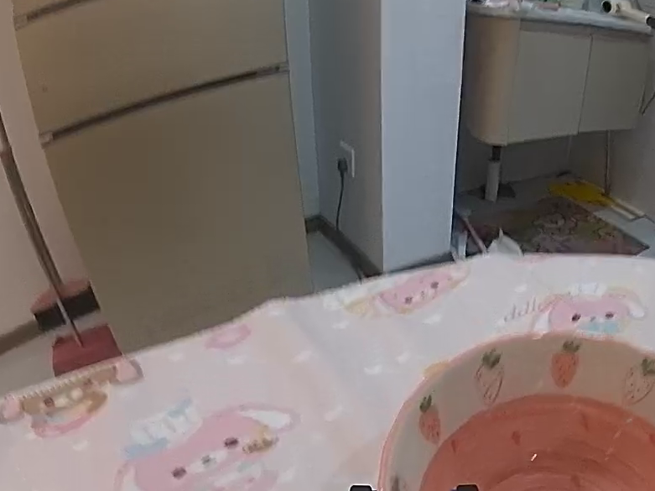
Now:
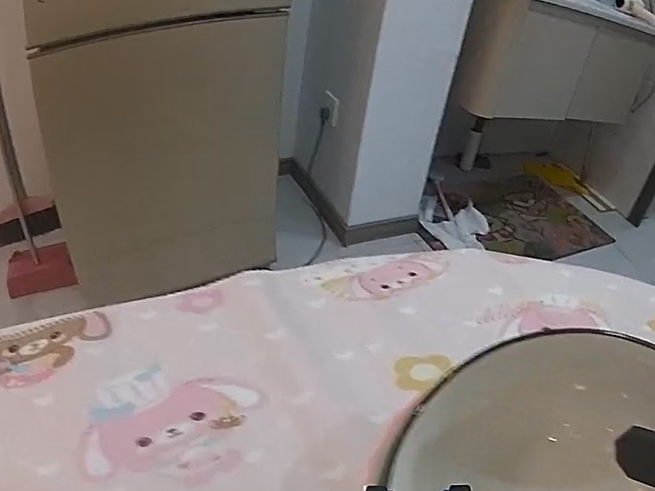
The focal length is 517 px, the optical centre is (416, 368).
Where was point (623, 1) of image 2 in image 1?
[610, 5]
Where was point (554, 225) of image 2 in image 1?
[587, 241]
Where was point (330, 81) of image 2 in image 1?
[342, 133]
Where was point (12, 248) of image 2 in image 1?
[54, 334]
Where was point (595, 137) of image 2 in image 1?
[613, 147]
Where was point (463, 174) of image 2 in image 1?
[489, 206]
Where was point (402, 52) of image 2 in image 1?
[405, 92]
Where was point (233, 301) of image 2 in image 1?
[259, 332]
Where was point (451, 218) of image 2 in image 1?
[484, 250]
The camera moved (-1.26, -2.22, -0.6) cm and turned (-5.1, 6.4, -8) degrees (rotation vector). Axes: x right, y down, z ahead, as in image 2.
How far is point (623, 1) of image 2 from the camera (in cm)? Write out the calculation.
Match in image 1: (610, 5)
Lens distortion: too large to triangulate
Estimated depth ≈ 137.8 cm
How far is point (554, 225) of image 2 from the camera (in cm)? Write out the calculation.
Match in image 1: (587, 241)
Lens distortion: too large to triangulate
Estimated depth ≈ 181.7 cm
